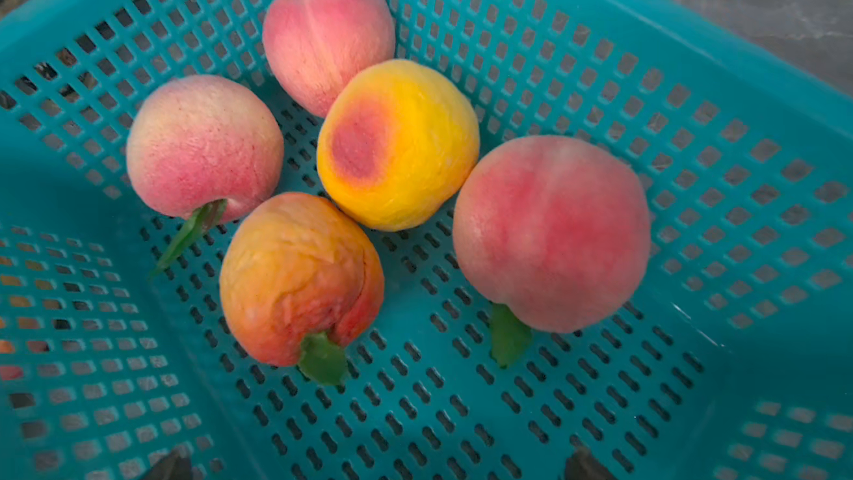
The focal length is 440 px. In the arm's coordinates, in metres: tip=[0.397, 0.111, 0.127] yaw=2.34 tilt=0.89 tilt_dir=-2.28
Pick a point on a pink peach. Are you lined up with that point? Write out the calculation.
Pink peach: at (326, 26)
Where the gripper would land if lowered straight down: (407, 407)
Gap right in the image ~ -0.034 m
Gap up in the image ~ 0.163 m
Image right, in the arm's axes = (cos(yaw), sin(yaw)) = (cos(2.34), sin(2.34)) = (-0.696, 0.718)
Image up, in the arm's axes = (-sin(yaw), cos(yaw)) = (-0.718, -0.696)
Move = gap right * image right + gap up * image up = -0.034 * (-0.696, 0.718) + 0.163 * (-0.718, -0.696) = (-0.093, -0.138) m
Goal = tip + move = (0.397, 0.111) + (-0.093, -0.138) = (0.304, -0.027) m
Length of the move = sqrt((-0.093)**2 + (-0.138)**2) = 0.166 m
Lined up (within 0.02 m)? 0.166 >= 0.02, so no
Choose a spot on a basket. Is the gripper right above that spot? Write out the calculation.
Basket: at (790, 391)
Where the gripper would land if lowered straight down: (407, 407)
Gap right in the image ~ 0.152 m
Gap up in the image ~ 0.007 m
Image right, in the arm's axes = (cos(yaw), sin(yaw)) = (cos(2.34), sin(2.34)) = (-0.696, 0.718)
Image up, in the arm's axes = (-sin(yaw), cos(yaw)) = (-0.718, -0.696)
Move = gap right * image right + gap up * image up = 0.152 * (-0.696, 0.718) + 0.007 * (-0.718, -0.696) = (-0.111, 0.104) m
Goal = tip + move = (0.397, 0.111) + (-0.111, 0.104) = (0.286, 0.215) m
Length of the move = sqrt((-0.111)**2 + 0.104**2) = 0.152 m
Lined up (within 0.02 m)? 0.152 >= 0.02, so no
